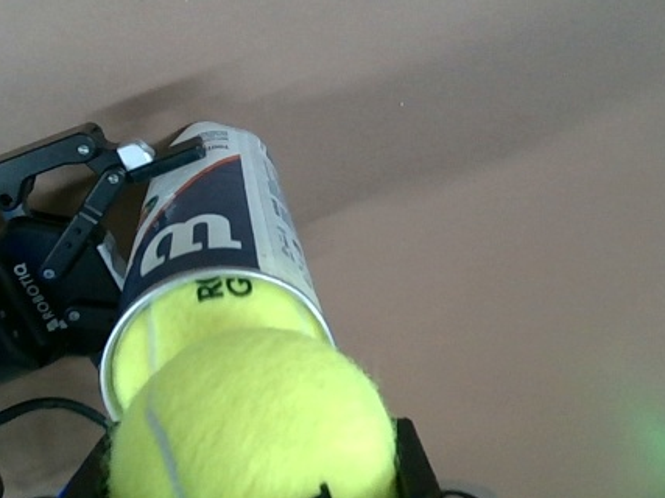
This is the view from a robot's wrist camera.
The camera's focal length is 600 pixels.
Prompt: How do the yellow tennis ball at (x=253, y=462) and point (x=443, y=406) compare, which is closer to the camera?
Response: the yellow tennis ball at (x=253, y=462)

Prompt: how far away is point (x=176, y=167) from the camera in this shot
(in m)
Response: approximately 0.294 m

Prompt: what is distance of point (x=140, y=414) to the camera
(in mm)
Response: approximately 124 mm

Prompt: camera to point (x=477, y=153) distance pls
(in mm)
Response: approximately 402 mm

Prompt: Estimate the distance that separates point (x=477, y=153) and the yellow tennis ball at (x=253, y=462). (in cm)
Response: approximately 32.5 cm

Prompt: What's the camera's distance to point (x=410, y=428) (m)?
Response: approximately 0.151 m

